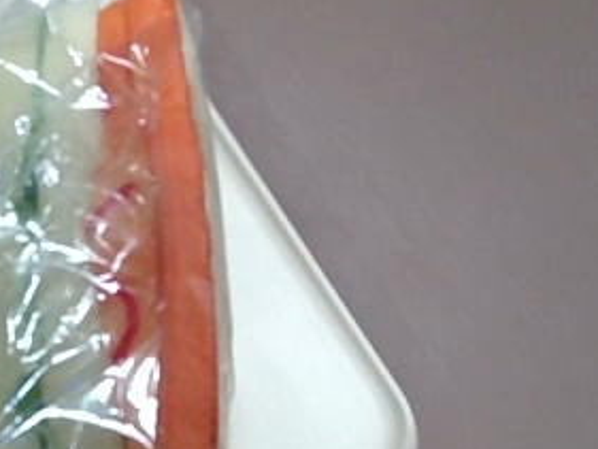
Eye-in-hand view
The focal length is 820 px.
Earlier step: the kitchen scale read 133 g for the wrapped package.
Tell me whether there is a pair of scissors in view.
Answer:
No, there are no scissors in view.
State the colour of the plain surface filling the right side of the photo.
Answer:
The surface is a greyish mauve-brown.
Tell which is farther away: the surface at column 277, row 284 or the spot at column 90, row 352.
Answer:
the surface at column 277, row 284
For this image, determine the depth of the surface at column 90, row 388.
Answer:
roughly 13.0 centimeters
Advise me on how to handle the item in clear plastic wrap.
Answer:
Grip gently, avoid tearing the plastic.
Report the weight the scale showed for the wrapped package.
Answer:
133 g
